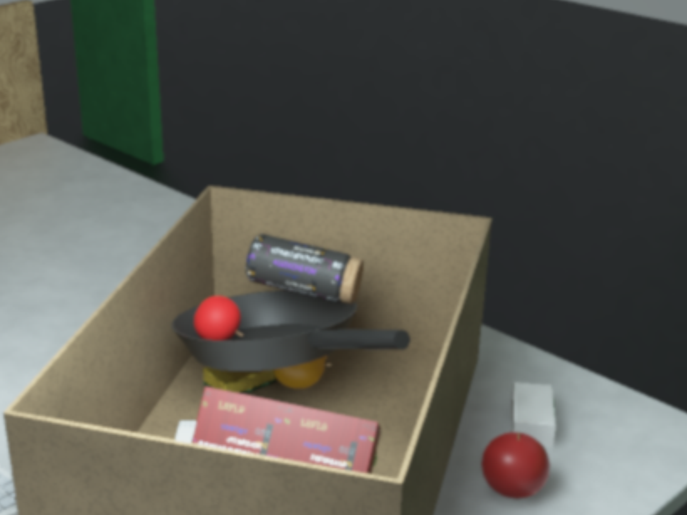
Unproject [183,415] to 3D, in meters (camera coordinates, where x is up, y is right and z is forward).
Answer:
(-0.207, -0.211, 1.494)

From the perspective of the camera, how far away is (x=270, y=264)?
4.808ft

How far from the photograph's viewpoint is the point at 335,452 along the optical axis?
1134 millimetres

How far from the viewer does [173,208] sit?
6.891ft

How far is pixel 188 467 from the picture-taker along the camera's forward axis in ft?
3.538

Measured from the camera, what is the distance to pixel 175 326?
4.787 ft

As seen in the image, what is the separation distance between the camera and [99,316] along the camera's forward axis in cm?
129.9

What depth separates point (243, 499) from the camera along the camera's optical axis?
1.078 metres

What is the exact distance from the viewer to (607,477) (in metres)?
1.405

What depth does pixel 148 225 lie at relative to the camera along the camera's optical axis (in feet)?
6.669
